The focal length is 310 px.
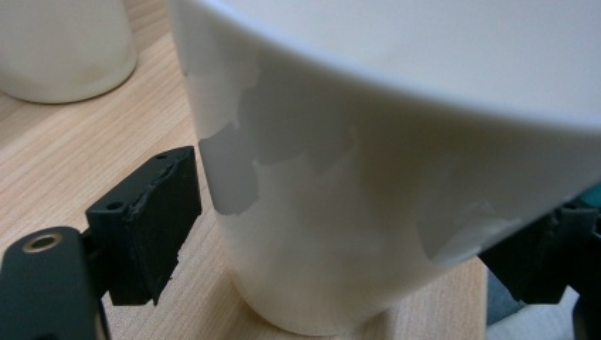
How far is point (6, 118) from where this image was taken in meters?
0.144

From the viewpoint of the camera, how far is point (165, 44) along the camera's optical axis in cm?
19.8

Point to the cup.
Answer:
[369,176]

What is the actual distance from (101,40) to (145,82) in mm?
31

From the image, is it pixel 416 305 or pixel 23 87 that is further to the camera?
pixel 23 87

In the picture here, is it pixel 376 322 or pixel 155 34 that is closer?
pixel 376 322

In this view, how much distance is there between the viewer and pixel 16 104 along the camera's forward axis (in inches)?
5.93

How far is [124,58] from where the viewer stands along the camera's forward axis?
16.2 cm

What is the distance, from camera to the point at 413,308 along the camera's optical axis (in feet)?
0.375

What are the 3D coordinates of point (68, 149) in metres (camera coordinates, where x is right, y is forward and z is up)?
(-0.105, 0.138, 0.009)

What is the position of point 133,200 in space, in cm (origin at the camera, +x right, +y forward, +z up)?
(-3.4, 6.3, -0.6)

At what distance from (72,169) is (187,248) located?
0.213 feet

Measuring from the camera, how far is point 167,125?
155 mm

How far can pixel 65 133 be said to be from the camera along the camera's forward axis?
144mm

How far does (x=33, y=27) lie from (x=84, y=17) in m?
0.019

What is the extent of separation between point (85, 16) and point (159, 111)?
50 millimetres

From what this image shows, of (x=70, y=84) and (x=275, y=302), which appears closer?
(x=275, y=302)

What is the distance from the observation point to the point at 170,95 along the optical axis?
169mm
